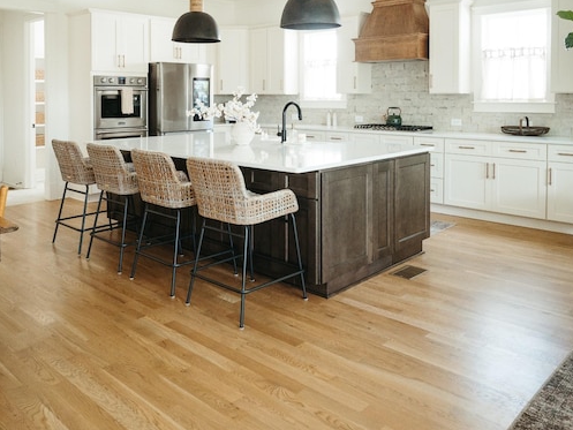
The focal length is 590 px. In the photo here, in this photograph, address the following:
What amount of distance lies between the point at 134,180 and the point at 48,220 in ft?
7.62

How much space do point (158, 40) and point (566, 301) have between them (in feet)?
19.4

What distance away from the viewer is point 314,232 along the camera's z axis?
3772 millimetres

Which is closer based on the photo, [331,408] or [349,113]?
[331,408]

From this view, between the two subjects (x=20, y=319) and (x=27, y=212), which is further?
(x=27, y=212)

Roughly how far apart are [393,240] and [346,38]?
12.7 feet

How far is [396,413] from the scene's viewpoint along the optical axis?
2.50 meters

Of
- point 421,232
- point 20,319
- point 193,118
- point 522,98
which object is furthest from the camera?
point 193,118

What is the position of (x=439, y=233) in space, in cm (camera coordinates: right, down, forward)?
(153, 18, 587)

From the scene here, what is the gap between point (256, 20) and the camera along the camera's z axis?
9013 millimetres

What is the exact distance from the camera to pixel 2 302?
377 cm

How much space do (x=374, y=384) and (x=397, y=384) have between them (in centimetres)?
11

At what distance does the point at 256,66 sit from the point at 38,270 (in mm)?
5239

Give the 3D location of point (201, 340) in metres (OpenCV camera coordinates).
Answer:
(-0.47, 0.69, 3.23)

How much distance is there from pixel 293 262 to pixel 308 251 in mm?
189

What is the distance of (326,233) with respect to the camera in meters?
3.82

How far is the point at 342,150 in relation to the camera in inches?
178

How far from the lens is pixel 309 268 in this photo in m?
3.89

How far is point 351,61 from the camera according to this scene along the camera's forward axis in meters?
7.60

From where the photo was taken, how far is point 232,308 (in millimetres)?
3736

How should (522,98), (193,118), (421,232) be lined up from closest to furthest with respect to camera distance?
(421,232), (522,98), (193,118)

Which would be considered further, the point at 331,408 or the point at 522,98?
the point at 522,98

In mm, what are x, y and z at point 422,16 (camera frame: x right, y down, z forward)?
(1602, -2336, 6943)
